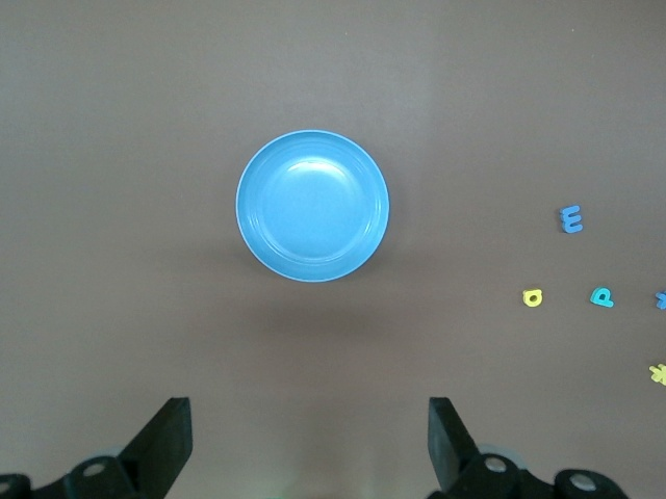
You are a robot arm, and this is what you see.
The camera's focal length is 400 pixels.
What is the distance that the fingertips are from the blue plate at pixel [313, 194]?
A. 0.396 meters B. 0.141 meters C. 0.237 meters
A
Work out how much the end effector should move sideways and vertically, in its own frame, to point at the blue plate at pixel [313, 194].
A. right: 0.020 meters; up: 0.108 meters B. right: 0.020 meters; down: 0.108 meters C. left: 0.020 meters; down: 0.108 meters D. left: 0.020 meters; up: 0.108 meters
D
